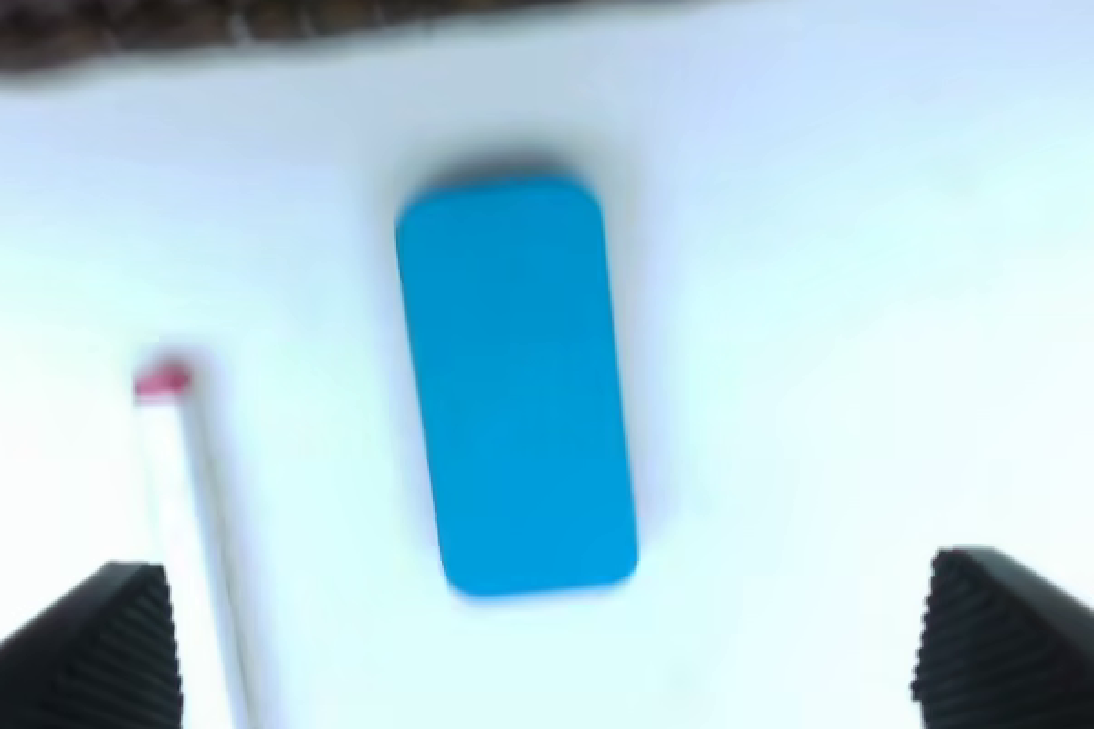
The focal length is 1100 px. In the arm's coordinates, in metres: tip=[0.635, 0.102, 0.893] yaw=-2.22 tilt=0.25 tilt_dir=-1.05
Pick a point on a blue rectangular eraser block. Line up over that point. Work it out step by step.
Blue rectangular eraser block: at (514, 391)
Spot straight below the gripper: (473, 343)
Offset right in the image: about 0.009 m
Offset up in the image: about -0.012 m
Image right, in the arm's axes = (cos(yaw), sin(yaw)) = (cos(-2.22), sin(-2.22)) = (-0.605, -0.797)
Image up, in the arm's axes = (-sin(yaw), cos(yaw)) = (0.797, -0.605)
Move = offset right * image right + offset up * image up = 0.009 * (-0.605, -0.797) + (-0.012) * (0.797, -0.605) = (-0.015, 0.000) m
New position = tip + move = (0.635, 0.102) + (-0.015, 0.000) = (0.620, 0.102) m
Distance to move = sqrt((-0.015)^2 + 0.000^2) = 0.015 m
Lined up before moving (within 0.02 m)? 0.015 < 0.02, so yes
